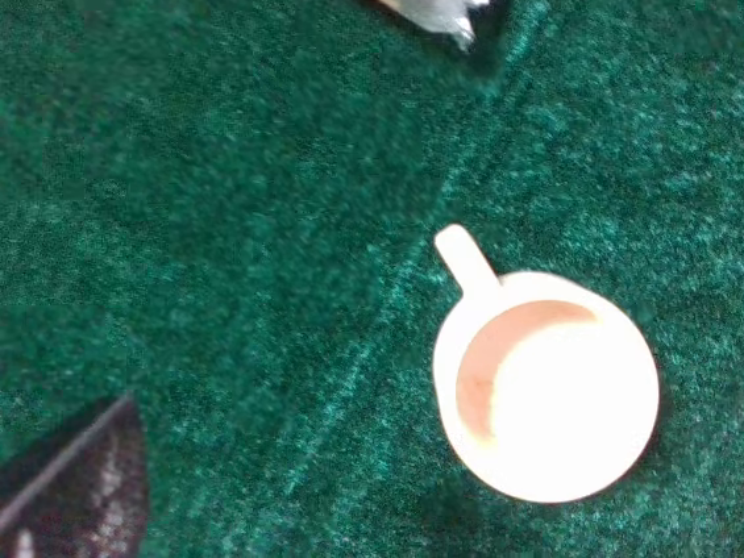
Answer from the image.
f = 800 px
the cup located at column 545, row 377 width ... 0.060 meters
distance camera to the cup located at column 545, row 377 ... 0.235 meters
